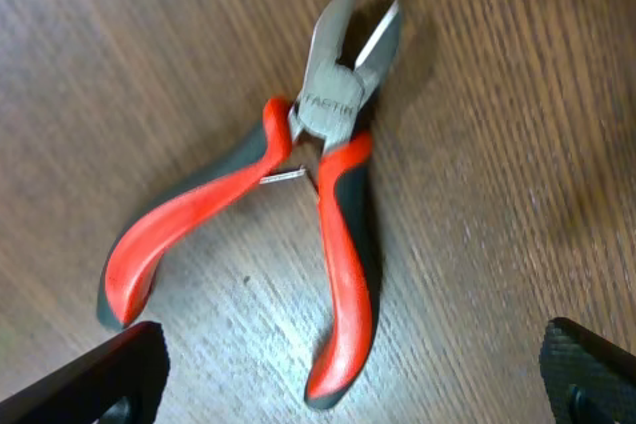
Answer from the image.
**Along the gripper's pointing direction, how far is the fingertip plane from the red pliers?**
About 1.7 centimetres

**Please give the horizontal and the vertical move that line up the jaws with the red pliers.**
0.3 centimetres left; 5.2 centimetres up

